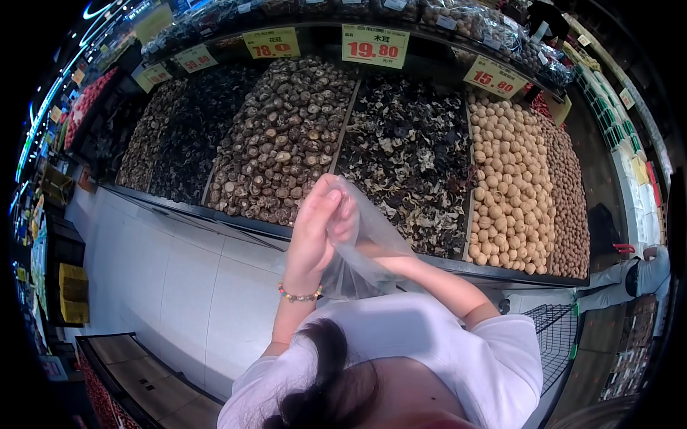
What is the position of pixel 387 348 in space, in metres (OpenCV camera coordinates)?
(0.043, 0.133, 0.203)

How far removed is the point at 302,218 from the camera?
24.5 centimetres

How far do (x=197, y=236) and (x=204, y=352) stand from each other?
0.892 metres

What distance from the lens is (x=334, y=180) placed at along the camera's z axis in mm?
246

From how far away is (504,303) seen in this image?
113.0 centimetres

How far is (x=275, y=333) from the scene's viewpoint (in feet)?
1.088

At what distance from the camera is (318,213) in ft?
0.779

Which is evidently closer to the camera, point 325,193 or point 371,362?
point 371,362

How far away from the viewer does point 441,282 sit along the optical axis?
35.8 cm

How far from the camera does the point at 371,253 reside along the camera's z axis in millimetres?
392

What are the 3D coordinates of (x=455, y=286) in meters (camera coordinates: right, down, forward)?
(0.196, 0.116, 0.353)

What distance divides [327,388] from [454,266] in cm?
50.9

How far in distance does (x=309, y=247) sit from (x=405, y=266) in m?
0.195

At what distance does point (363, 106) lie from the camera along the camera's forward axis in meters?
0.651

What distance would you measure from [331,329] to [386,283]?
0.633 ft

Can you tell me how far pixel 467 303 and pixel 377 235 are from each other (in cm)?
21.7

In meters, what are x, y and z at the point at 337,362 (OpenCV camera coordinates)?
(-0.010, 0.137, 0.184)

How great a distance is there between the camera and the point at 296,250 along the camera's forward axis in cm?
24.4

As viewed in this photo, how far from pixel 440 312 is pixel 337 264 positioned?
0.177 metres
